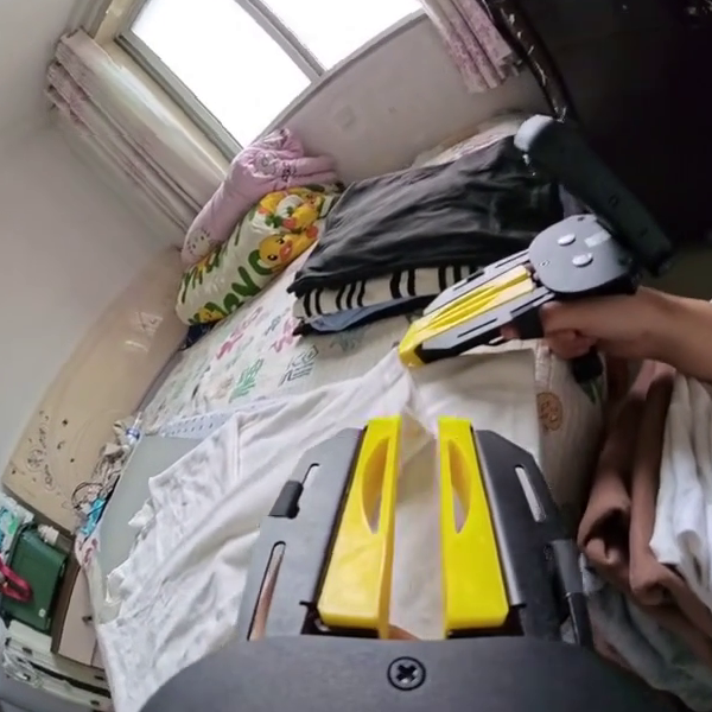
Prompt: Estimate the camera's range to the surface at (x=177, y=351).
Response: around 282 cm

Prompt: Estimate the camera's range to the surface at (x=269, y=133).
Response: around 195 cm

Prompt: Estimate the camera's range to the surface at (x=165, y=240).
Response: around 298 cm

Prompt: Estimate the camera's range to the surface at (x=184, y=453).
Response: around 80 cm

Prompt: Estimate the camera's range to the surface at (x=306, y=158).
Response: around 185 cm

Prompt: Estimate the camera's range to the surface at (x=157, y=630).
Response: around 37 cm

